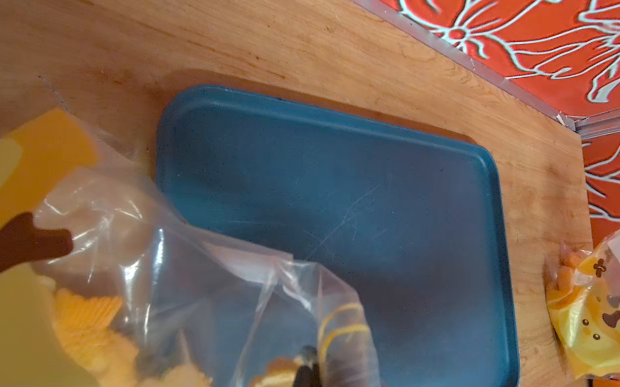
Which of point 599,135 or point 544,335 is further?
point 599,135

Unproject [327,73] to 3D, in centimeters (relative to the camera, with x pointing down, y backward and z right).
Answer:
(-9.6, -28.5, 1.6)

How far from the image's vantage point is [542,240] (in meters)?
0.478

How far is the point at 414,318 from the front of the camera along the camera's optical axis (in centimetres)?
29.9

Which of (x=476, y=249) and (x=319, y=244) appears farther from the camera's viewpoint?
(x=476, y=249)

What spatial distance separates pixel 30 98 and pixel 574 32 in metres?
0.554

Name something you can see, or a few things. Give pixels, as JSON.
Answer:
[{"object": "clear resealable bag", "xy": [150, 267]}]

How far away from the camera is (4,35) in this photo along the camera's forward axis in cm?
17.0

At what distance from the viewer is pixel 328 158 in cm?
26.8

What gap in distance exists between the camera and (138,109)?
0.652ft

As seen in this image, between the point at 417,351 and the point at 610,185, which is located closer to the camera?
the point at 417,351

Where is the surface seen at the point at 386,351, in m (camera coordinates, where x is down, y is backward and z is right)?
(0.122, -0.274, 0.064)

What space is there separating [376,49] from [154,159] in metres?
0.229

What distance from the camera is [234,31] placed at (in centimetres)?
24.1

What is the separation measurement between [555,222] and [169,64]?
0.572m

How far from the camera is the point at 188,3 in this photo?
0.736 feet

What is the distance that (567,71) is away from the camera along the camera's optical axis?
1.636ft

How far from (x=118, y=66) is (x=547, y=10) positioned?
44.3 centimetres
